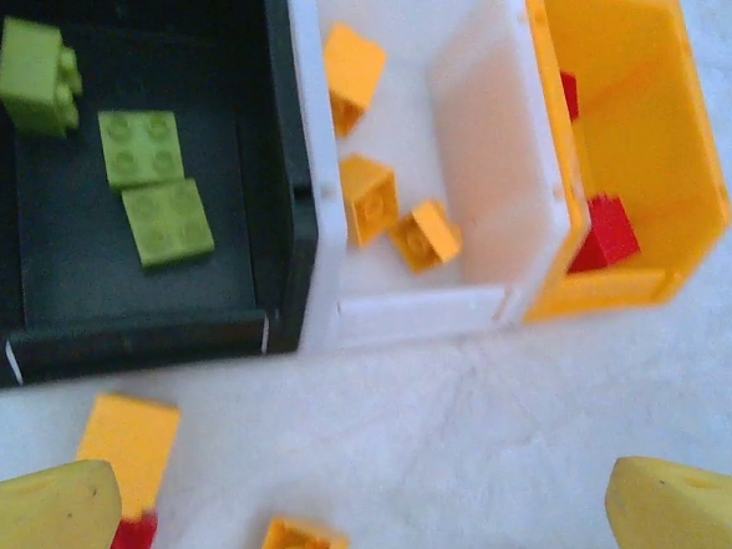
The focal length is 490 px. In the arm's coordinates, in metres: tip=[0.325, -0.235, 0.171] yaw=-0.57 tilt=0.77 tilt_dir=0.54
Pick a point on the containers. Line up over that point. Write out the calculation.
Containers: pixel (415, 311)
Where the gripper would land: (232, 441)
Offset right in the picture ≈ 0.073 m
Offset up in the picture ≈ 0.058 m
Picture right, in the arm's axes = (cos(yaw), sin(yaw)) = (cos(-0.57), sin(-0.57)) = (0.842, -0.540)
Picture up, in the arm's axes = (-sin(yaw), cos(yaw)) = (0.540, 0.842)
Move = offset right × picture right + offset up × picture up = 0.073 × (0.842, -0.540) + 0.058 × (0.540, 0.842) = (0.093, 0.009) m
Target = tip + move = (0.325, -0.235) + (0.093, 0.009) = (0.418, -0.226) m
Distance to move = √(0.093² + 0.009²) = 0.093 m
Lined up before the move (within 0.02 m)? 0.093 ≥ 0.02, so no
